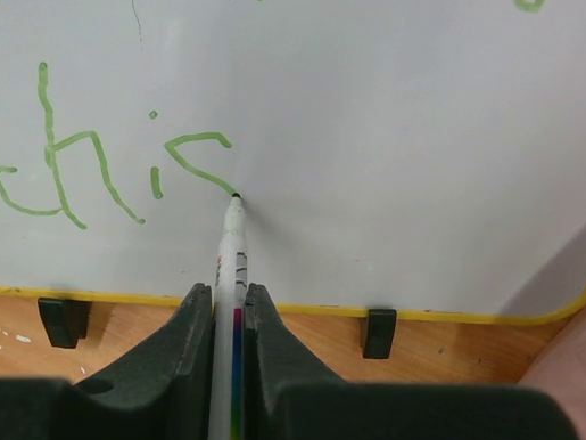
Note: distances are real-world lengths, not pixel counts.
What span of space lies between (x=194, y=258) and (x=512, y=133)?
137 millimetres

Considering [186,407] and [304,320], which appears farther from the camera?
[304,320]

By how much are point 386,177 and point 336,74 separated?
46 millimetres

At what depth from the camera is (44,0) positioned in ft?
0.500

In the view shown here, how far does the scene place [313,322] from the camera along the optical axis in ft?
0.864

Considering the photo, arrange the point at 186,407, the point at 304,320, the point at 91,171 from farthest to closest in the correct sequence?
the point at 304,320, the point at 91,171, the point at 186,407

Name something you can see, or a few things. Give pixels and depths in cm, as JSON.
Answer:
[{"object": "board", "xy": [411, 99], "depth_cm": 17.2}, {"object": "white marker", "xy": [232, 245], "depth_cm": 16.5}]

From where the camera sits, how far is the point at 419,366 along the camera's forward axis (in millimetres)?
261

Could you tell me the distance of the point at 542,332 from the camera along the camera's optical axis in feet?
0.875

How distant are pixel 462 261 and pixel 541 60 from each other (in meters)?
0.087

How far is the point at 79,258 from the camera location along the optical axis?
219mm

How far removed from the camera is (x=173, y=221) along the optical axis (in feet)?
0.675

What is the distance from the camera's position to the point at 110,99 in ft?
0.566

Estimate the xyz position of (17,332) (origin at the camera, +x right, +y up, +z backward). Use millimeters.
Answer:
(-151, -61, -253)

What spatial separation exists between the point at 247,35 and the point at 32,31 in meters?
0.073

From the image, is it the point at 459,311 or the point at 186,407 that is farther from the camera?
the point at 459,311

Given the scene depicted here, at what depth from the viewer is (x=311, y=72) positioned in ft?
0.547

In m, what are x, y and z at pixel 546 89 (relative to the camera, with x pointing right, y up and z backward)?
(0.084, 0.043, -0.170)
